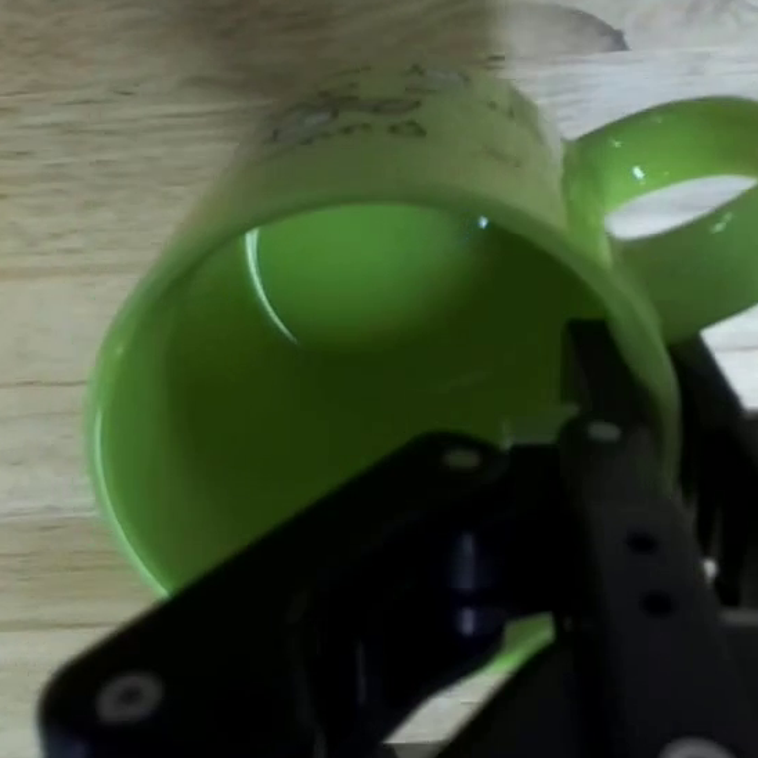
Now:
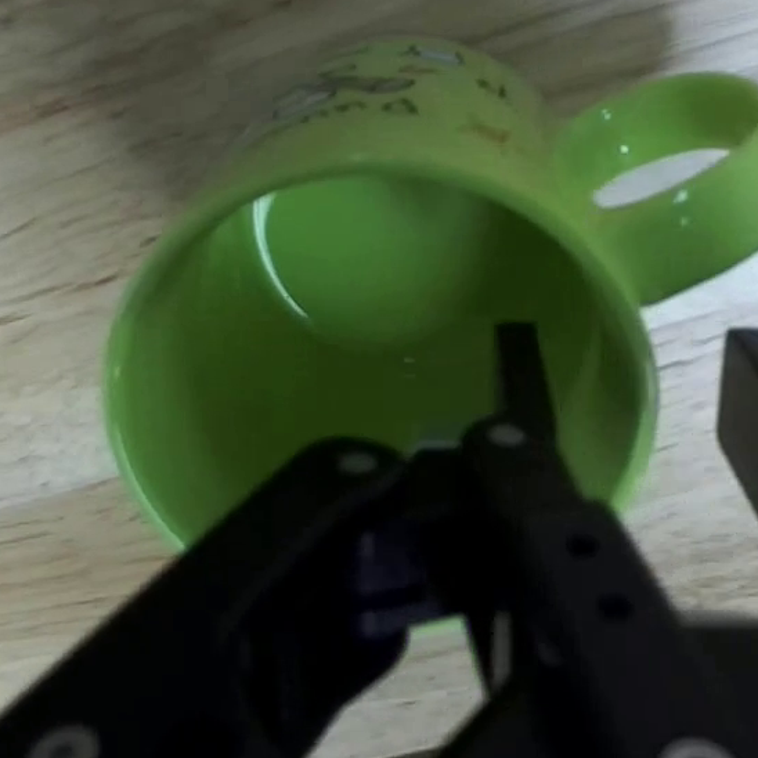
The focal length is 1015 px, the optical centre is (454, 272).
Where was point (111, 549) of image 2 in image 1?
hidden
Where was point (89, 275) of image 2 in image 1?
hidden
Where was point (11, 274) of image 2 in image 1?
hidden
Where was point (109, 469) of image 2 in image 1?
hidden
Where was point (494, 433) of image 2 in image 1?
on the gripper
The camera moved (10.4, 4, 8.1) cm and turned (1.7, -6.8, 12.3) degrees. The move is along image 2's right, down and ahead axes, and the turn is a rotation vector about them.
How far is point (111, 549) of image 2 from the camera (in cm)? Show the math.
In image 1: hidden, so can't triangulate
Depth by eye: about 28.6 cm
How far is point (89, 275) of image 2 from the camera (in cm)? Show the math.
In image 1: hidden, so can't triangulate
Depth by eye: about 25.2 cm
